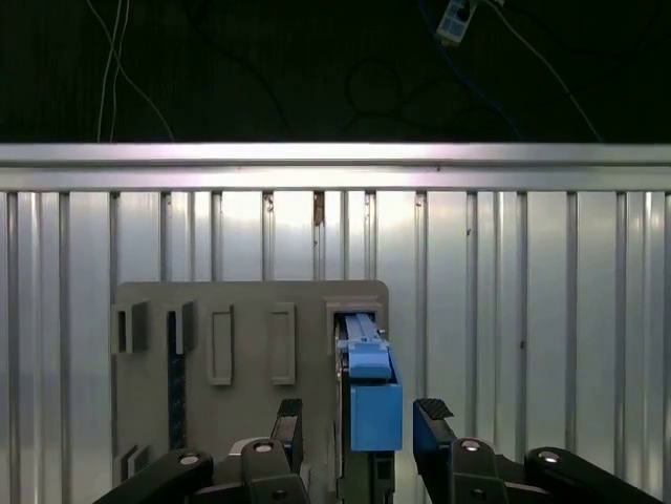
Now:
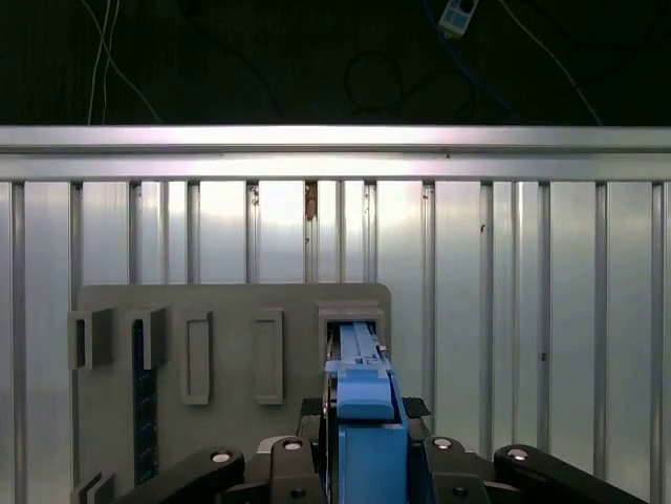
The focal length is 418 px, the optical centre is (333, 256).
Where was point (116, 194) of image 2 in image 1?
[149, 203]
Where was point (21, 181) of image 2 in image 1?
[66, 191]
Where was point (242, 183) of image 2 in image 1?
[259, 193]
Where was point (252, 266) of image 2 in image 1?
[267, 265]
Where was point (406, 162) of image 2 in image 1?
[402, 174]
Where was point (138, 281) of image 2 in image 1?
[168, 279]
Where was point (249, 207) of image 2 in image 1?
[264, 214]
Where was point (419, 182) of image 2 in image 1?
[413, 192]
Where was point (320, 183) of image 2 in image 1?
[326, 193]
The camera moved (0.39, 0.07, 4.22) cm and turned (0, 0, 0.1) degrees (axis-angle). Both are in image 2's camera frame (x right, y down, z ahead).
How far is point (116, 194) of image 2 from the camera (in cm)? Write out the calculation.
Match in image 1: (149, 203)
Lens distortion: small
With the camera's turn undone = (149, 203) rotated by (0, 0, -0.1) degrees = (149, 203)
Parallax in x = 149 − 116 = 33 px
Pixels from centre = 149 − 333 = -184 px
Depth = (focal length × move right − pixels from centre × move ahead) / parallax = (418 × 0.39 − (-184) × 4.22) / 33 = (163.02 − (-776.48)) / 33 = 939.5 / 33 = 28.5 cm
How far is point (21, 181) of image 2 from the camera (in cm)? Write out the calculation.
Match in image 1: (66, 191)
Lens distortion: small
With the camera's turn undone = (66, 191) rotated by (0, 0, -0.1) degrees = (66, 191)
Parallax in x = 66 − 21 = 45 px
Pixels from centre = 66 − 333 = -267 px
Depth = (focal length × move right − pixels from centre × move ahead) / parallax = (418 × 0.39 − (-267) × 4.22) / 45 = (163.02 − (-1126.74)) / 45 = 1289.76 / 45 = 28.7 cm
